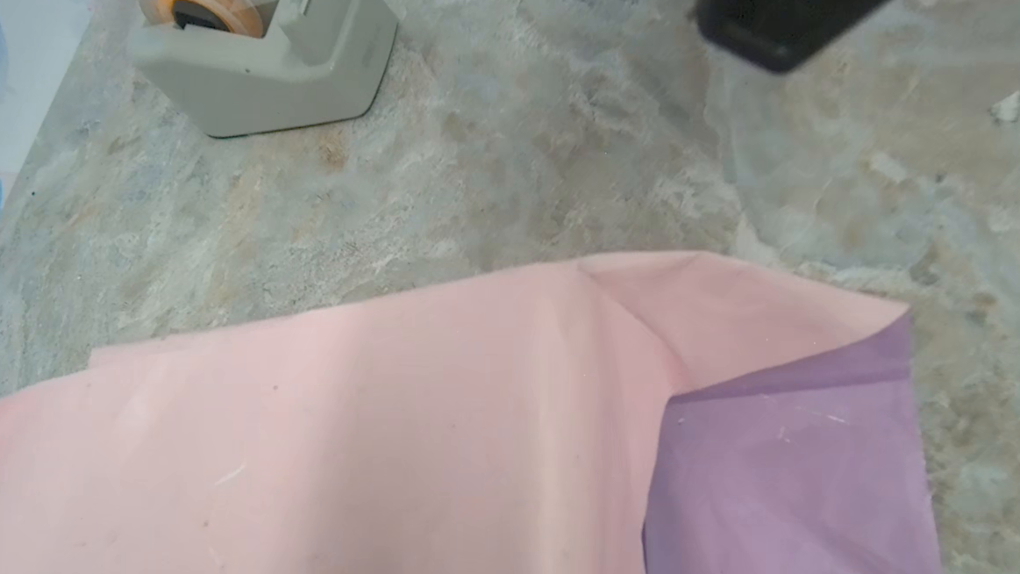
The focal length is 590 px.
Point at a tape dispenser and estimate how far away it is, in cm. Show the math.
Position in the image: (264, 53)
Edges: (130, 52), (393, 35)
Apparent size = sqrt((393 - 130)^2 + (52 - 35)^2) = 264 px
Physical size: about 12.0 cm
Distance = focal length * physical size / apparent size = 590 * 12.0 / 264 = 26.8 cm
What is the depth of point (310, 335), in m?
0.124
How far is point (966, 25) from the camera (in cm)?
16.1
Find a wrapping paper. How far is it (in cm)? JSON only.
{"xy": [276, 504], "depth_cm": 11.3}
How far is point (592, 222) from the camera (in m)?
0.190
